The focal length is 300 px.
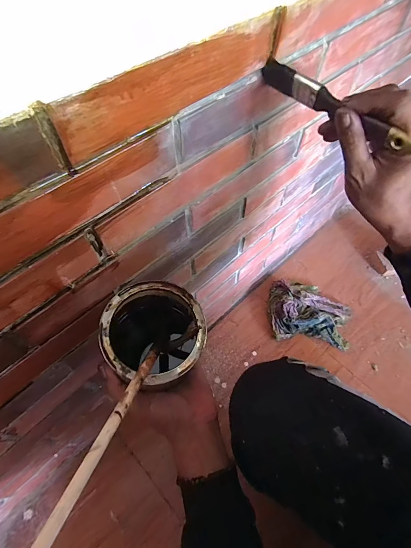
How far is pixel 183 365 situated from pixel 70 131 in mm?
215

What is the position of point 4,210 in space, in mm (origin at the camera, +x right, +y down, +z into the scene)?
(-154, -49, 228)

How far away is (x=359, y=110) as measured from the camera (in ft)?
0.874

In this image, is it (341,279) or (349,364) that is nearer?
(349,364)

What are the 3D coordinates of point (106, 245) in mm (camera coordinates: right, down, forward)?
(-108, -31, 325)

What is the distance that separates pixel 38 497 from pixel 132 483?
0.634 ft

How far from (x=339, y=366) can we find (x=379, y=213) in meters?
0.540

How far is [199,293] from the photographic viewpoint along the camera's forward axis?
60.8 cm

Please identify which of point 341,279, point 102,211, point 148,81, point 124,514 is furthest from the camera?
point 341,279

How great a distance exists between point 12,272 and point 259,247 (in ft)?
1.707

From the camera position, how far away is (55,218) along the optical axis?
0.262 m

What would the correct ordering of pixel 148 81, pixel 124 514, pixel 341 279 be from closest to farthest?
pixel 148 81 → pixel 124 514 → pixel 341 279

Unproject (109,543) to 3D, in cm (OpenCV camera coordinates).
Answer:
(-19.4, 54.8, 60.9)

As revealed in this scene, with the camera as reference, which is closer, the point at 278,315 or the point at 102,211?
the point at 102,211

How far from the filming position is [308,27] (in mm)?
328

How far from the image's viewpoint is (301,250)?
92.6cm

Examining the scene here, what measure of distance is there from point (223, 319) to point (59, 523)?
2.349 feet

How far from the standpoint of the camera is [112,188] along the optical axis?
0.284 meters

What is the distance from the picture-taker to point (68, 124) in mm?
217

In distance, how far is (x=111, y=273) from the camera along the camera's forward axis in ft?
1.188

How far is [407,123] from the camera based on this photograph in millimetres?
253
